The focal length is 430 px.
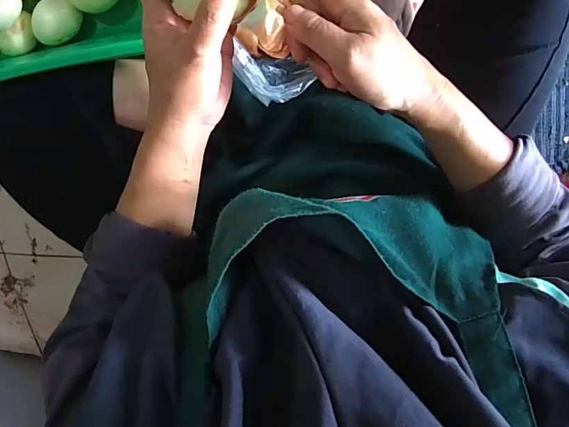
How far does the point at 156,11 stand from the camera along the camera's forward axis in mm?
260

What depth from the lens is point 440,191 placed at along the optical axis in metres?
0.361

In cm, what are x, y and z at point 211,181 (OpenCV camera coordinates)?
(-7.3, -3.2, 42.2)

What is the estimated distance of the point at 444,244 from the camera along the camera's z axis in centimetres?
26.7

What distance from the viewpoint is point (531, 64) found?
315 mm

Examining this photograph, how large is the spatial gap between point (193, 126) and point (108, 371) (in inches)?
6.94

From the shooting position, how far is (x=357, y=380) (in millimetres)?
175

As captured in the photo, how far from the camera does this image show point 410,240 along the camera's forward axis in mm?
265

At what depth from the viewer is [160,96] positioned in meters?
0.274

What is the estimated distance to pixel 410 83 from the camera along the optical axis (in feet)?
0.836

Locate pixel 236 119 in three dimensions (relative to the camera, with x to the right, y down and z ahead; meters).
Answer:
(-0.048, -0.096, 0.426)

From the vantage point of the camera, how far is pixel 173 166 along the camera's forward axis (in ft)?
0.994

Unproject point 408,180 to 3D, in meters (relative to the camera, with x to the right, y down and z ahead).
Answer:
(0.113, -0.028, 0.377)
